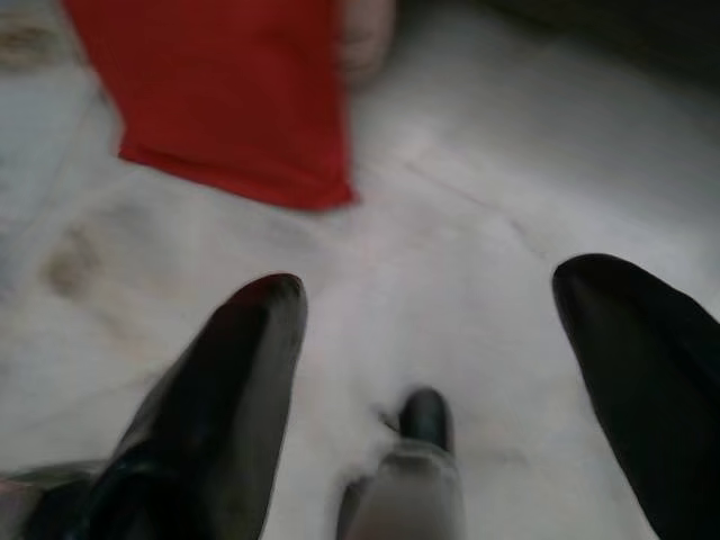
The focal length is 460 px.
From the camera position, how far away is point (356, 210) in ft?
2.227

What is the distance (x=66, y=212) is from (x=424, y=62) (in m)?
0.661

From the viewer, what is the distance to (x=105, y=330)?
747 mm

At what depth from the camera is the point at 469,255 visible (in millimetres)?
643

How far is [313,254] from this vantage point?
682 millimetres

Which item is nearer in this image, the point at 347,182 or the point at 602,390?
the point at 602,390

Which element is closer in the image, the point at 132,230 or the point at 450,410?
the point at 450,410

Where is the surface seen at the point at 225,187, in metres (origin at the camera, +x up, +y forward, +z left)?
(0.122, 0.718, 0.209)

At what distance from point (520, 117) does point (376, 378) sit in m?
0.470

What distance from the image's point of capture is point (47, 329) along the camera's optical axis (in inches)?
29.96

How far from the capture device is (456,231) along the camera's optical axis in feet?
2.144

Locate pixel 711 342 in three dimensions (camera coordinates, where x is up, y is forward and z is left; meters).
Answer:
(-0.011, 0.063, -0.050)

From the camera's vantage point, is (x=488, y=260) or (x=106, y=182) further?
(x=106, y=182)

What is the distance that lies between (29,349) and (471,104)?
838mm

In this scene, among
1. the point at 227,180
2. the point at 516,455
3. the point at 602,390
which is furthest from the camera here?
the point at 227,180

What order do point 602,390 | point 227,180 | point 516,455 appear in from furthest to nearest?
point 227,180, point 516,455, point 602,390

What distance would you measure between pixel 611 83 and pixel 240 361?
2.914 feet

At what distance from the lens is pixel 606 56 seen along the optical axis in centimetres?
77.1

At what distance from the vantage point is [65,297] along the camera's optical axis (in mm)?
763

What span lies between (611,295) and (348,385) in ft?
1.950

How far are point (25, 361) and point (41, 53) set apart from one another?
54.0 centimetres

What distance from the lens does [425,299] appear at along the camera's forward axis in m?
0.643

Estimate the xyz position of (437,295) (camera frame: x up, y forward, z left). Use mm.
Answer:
(-43, 641, -111)
